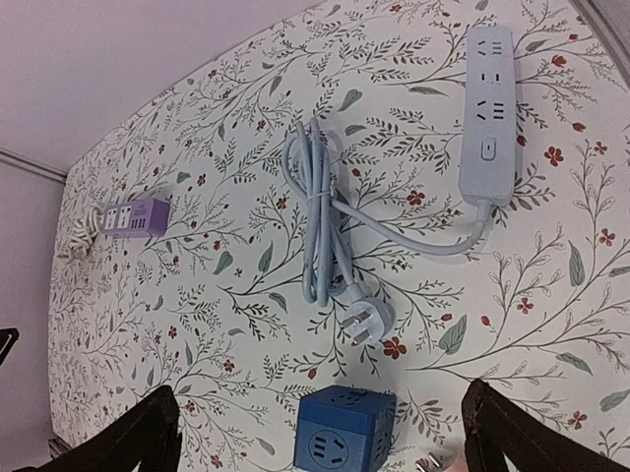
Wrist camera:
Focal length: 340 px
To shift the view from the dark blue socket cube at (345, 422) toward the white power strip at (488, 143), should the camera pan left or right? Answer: right
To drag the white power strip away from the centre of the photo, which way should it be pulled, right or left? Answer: right
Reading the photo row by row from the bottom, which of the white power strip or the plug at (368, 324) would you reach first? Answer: the plug
